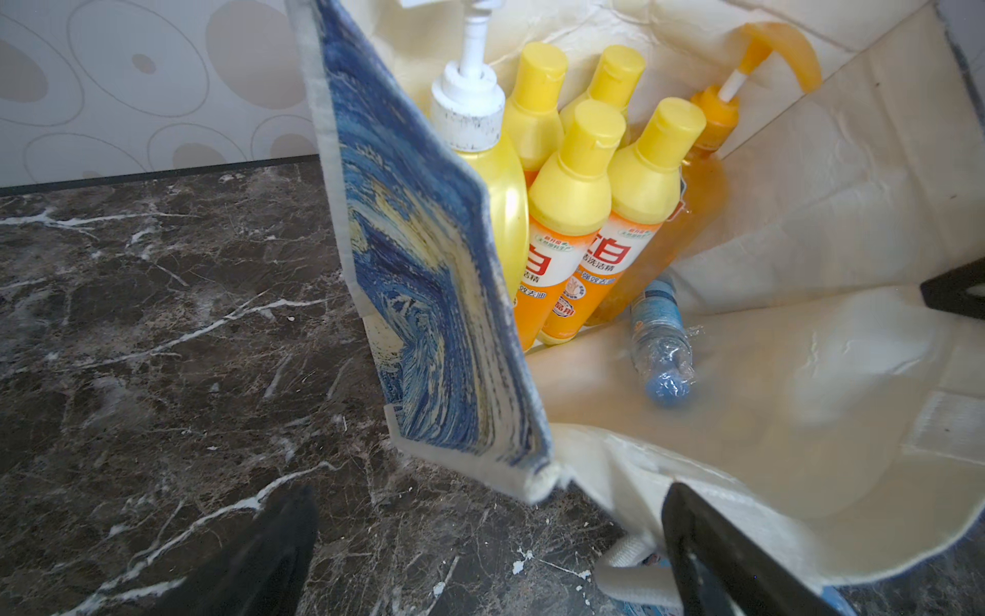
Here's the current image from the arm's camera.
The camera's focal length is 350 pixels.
Is a right pan the correct fix for the small bottle @ [662, 349] being off-centre? Format: JSON
Answer: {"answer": "yes"}
Which direction should the small bottle @ [662, 349] be nudged, left or right, to bring it sideways toward the white pump in the picture? Format: JSON
Answer: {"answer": "left"}
If the white pump is ranked as more distant from the camera than the small bottle @ [662, 349], is that ranking correct or wrong? Format: JSON
Answer: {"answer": "wrong"}
If the white pump and the small bottle @ [662, 349] swapped places, would the white pump end up closer to the camera than it is now? Format: JSON
Answer: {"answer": "no"}
